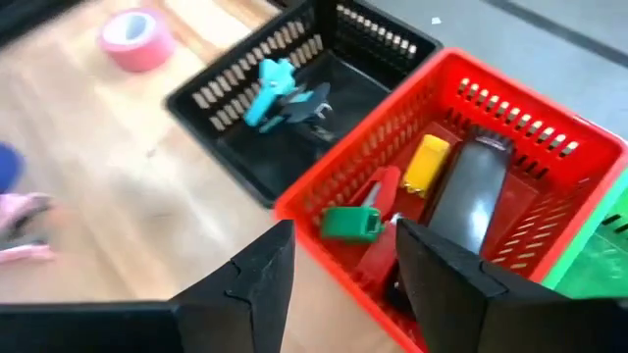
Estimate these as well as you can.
### The dark stapler: left or right of the hand?
right

### How far sideways, vertically and forward or back is the red basket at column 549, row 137 from the tool tip? I need it in centimetres. A rough figure will do.
right by 12, up by 1 and forward by 8

### What is the remaining forward travel for the fingers to reach the dark stapler? I need it in centimetres. A rough figure will do. Number only.
5

